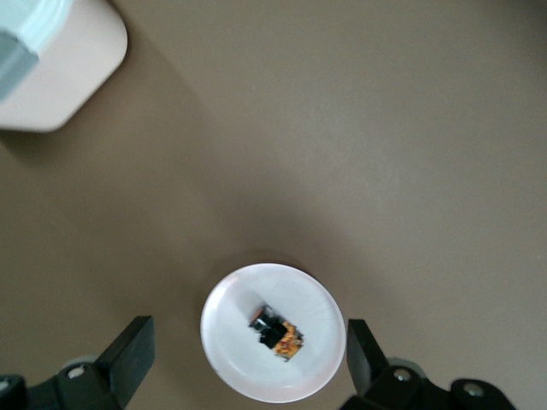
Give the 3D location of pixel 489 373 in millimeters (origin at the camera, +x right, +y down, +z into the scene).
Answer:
(264, 207, 405)

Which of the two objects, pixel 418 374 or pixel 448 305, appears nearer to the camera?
pixel 418 374

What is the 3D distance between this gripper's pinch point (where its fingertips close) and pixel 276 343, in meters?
0.267

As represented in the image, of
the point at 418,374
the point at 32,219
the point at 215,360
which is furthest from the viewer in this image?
the point at 32,219

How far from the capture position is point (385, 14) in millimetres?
393

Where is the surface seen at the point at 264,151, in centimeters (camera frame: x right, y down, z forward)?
(-1.4, -7.0, 42.4)

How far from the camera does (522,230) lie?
1.275 feet

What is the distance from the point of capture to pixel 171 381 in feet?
1.520

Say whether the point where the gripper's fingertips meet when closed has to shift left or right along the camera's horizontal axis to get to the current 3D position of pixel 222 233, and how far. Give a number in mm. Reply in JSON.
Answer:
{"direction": "left", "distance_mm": 59}

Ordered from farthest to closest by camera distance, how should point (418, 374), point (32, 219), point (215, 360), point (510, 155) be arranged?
point (32, 219)
point (215, 360)
point (510, 155)
point (418, 374)

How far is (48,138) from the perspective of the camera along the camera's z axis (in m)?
0.464

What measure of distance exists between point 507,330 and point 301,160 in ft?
1.072

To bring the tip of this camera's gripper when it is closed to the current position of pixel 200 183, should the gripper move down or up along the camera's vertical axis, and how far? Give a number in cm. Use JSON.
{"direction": "up", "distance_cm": 9.1}

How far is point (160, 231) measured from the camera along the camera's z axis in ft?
1.479

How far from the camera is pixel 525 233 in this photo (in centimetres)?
38.9

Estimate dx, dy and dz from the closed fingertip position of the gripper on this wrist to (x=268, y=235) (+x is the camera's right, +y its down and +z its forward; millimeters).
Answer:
(2, -22, 267)

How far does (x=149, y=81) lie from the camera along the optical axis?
1.437ft

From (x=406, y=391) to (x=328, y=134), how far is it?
0.347 m

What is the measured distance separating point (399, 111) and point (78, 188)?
0.442m

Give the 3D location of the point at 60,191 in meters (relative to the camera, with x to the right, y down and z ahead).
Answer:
(-0.307, -0.021, 0.467)

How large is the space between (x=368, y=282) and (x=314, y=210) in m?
0.113

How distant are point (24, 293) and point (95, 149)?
0.243m

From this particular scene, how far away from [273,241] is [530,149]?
1.060 ft

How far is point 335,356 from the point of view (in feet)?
1.368

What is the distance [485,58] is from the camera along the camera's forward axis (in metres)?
0.382

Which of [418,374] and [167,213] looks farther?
[167,213]
